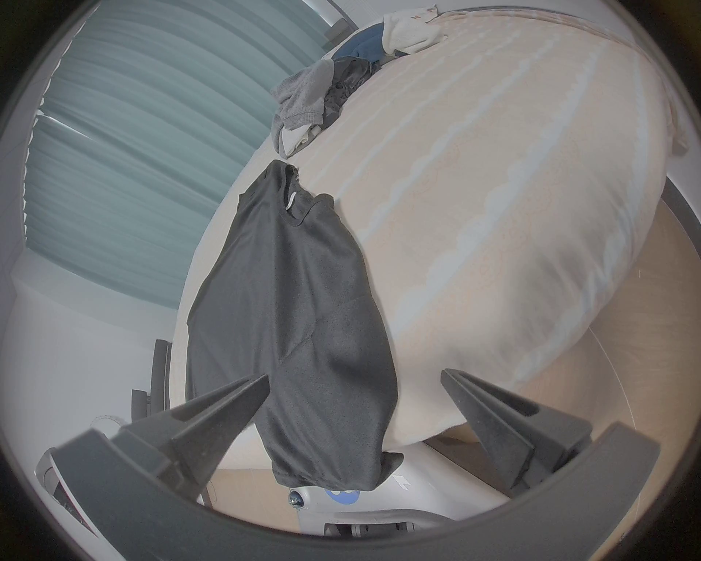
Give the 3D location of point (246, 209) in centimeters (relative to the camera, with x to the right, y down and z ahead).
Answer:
(-23.4, -16.0, 37.7)

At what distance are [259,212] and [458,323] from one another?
0.377m

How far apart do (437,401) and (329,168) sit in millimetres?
285

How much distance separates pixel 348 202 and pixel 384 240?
0.074 meters

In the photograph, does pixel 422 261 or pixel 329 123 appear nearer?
pixel 422 261

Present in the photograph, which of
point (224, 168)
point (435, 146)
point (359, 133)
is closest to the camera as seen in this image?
point (435, 146)

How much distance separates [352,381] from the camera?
0.115 metres

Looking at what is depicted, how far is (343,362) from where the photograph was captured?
121 mm

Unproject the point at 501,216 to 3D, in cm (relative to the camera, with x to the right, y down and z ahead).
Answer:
(9.1, -3.9, 9.2)

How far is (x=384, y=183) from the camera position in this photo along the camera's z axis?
0.163 metres

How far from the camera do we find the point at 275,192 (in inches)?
12.03

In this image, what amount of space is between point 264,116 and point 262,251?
151.5 cm

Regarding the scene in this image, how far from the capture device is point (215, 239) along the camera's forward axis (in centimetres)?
67.5

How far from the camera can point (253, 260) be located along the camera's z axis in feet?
0.916

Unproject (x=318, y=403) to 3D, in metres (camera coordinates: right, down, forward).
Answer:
(-0.023, 0.090, 0.123)

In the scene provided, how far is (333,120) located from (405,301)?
389mm

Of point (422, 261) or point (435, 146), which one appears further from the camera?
point (435, 146)

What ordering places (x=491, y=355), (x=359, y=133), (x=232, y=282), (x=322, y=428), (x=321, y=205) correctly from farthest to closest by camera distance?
(x=232, y=282), (x=359, y=133), (x=321, y=205), (x=322, y=428), (x=491, y=355)

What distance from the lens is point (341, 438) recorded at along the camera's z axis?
0.107m

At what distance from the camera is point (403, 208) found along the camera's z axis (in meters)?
0.140

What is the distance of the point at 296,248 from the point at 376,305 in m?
0.131

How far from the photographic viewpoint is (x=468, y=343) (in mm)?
89
